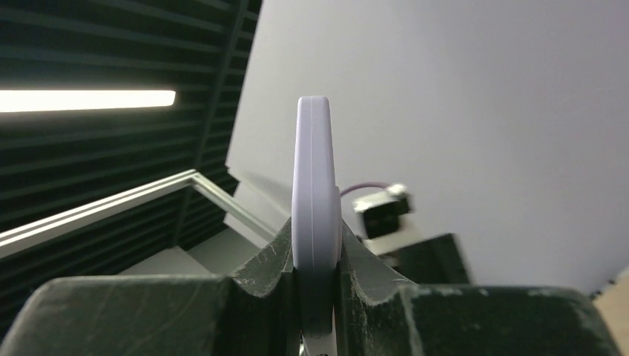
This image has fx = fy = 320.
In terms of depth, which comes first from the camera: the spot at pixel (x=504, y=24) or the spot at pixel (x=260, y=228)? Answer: The spot at pixel (x=504, y=24).
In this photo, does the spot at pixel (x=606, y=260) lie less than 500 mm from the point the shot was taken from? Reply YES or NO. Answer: NO.
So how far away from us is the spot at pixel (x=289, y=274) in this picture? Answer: Approx. 91 mm.
